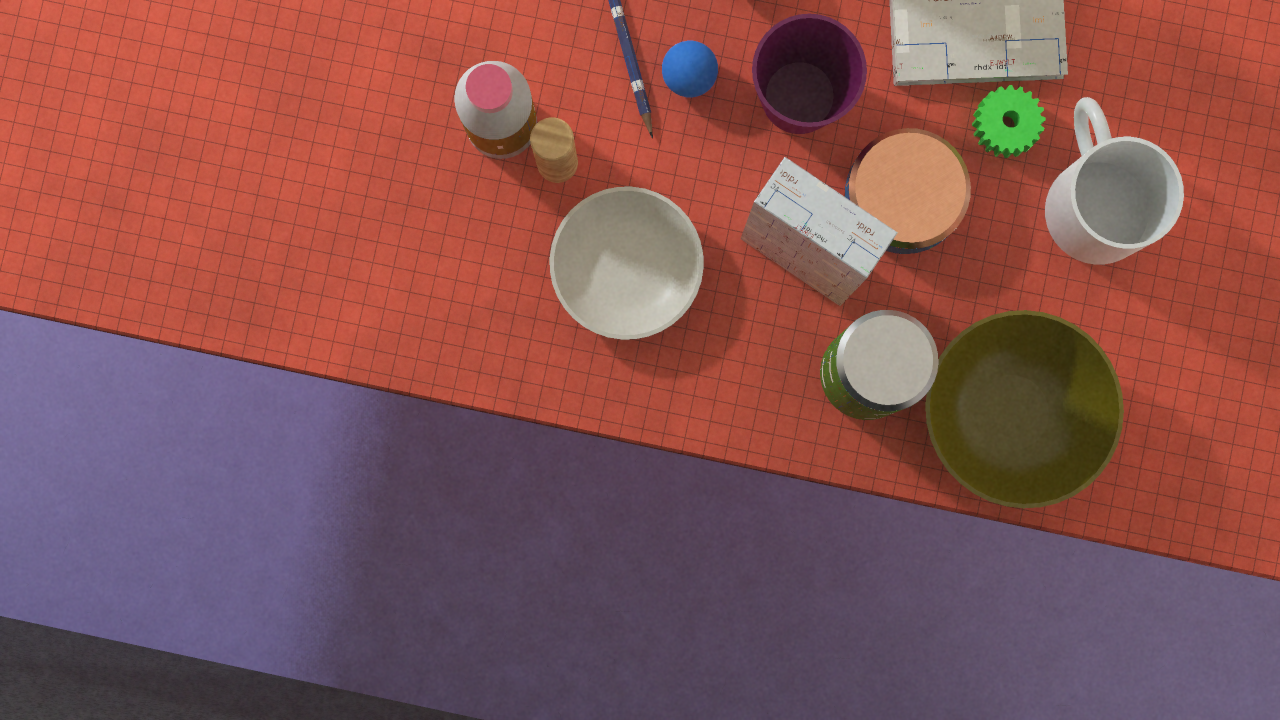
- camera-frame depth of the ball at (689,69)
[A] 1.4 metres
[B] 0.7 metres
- A
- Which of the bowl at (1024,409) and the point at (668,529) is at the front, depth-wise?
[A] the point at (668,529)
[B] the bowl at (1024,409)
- B
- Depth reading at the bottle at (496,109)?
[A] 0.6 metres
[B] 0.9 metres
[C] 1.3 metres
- C
